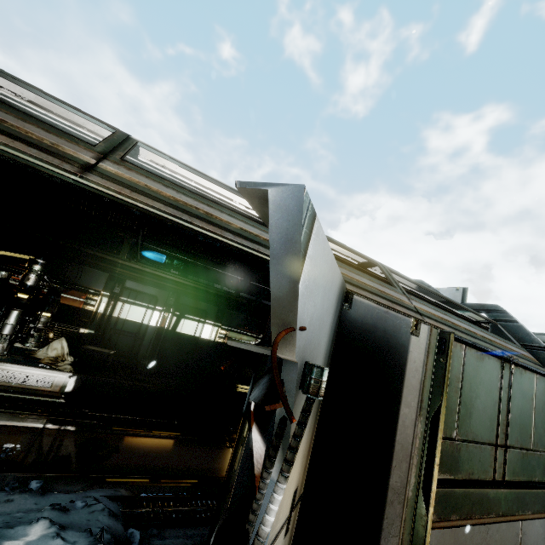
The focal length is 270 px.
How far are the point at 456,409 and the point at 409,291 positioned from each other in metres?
2.65

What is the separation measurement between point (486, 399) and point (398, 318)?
159 cm

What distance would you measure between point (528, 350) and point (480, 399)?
10.5 ft

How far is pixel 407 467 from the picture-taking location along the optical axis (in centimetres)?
265

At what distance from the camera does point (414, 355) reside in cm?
282

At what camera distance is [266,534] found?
1175mm

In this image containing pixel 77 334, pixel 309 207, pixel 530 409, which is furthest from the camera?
pixel 77 334

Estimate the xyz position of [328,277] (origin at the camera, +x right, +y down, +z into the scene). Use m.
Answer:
(0.34, 0.03, 1.64)

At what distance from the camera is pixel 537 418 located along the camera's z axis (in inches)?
144

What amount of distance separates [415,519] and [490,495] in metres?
1.08

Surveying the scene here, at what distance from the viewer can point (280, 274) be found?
118 cm

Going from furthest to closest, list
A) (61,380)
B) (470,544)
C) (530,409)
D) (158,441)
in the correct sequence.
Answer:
(61,380) > (158,441) > (530,409) > (470,544)

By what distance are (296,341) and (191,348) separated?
932 centimetres

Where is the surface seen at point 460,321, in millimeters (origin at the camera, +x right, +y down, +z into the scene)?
(2824, 736, 4098)

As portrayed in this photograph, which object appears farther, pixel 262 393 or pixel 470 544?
pixel 470 544

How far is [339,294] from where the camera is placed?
2074mm

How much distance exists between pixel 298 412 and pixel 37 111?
3.59 m

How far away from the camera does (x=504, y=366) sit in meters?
3.36

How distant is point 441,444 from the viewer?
2.69 meters

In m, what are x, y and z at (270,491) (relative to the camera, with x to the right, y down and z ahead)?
(-0.01, 1.16, 1.45)

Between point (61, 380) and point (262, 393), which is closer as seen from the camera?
point (262, 393)

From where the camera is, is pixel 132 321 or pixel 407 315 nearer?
pixel 407 315

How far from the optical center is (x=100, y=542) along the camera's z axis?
87.3 inches
